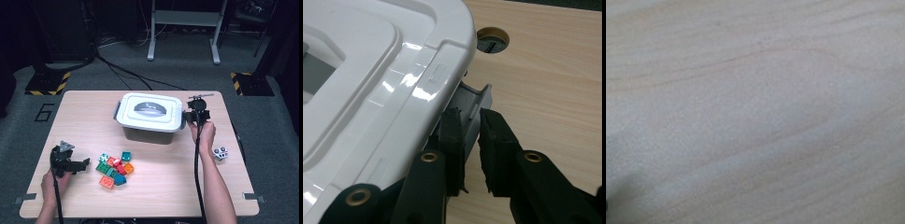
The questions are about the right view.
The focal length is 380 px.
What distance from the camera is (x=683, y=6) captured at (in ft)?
0.417

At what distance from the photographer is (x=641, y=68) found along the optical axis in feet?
0.378

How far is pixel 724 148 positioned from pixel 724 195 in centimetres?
1.3

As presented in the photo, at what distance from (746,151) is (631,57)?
0.048 m

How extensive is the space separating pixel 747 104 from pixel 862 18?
0.049 m

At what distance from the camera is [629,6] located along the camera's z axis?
0.127 m

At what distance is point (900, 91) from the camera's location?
11.2 centimetres

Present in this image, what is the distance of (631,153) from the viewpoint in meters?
0.102

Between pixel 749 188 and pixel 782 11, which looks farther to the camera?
pixel 782 11

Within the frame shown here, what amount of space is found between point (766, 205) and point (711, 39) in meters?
0.056

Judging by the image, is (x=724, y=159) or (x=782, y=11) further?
(x=782, y=11)

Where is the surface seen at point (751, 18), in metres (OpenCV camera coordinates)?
(-0.001, -0.031, 0.125)

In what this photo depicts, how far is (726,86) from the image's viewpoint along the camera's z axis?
11.2cm

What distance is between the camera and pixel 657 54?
0.387 ft

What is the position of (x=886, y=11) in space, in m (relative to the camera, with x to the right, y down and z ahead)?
(0.043, -0.033, 0.126)

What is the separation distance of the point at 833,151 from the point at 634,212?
54 mm

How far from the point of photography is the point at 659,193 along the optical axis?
3.83 inches

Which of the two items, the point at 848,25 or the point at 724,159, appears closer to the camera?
the point at 724,159

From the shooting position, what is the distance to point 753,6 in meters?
0.127

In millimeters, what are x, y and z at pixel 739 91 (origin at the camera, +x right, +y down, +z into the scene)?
(-5, -6, 112)

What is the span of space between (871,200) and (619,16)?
9.7 centimetres
